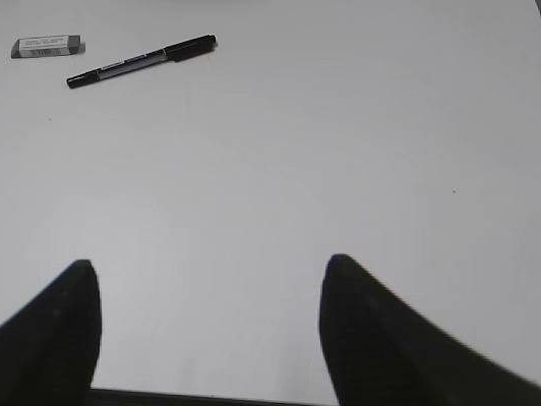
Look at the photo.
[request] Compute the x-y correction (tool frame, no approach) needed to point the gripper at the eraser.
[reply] 5.5 inches to the left, then 0.2 inches up
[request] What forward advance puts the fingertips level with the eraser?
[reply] 14.5 inches
